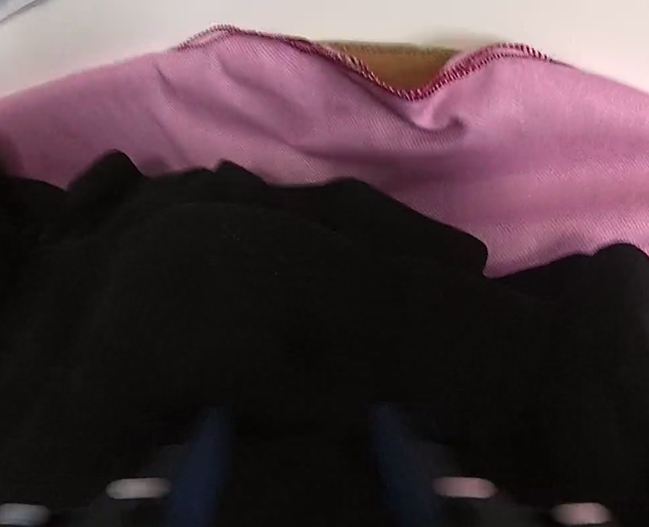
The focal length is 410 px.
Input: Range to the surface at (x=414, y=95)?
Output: 17 cm.
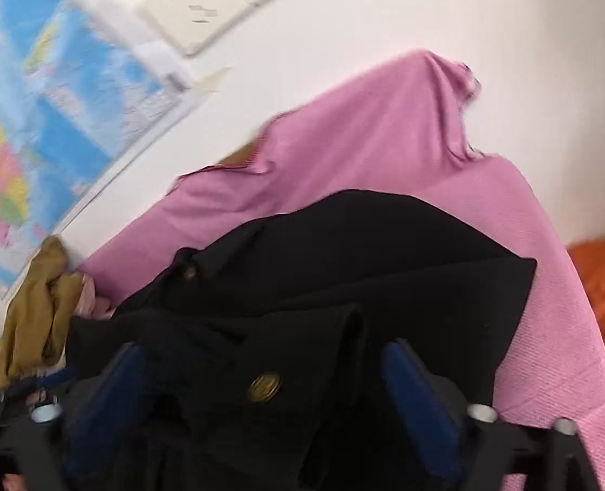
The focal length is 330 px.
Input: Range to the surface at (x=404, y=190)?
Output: 32 cm.
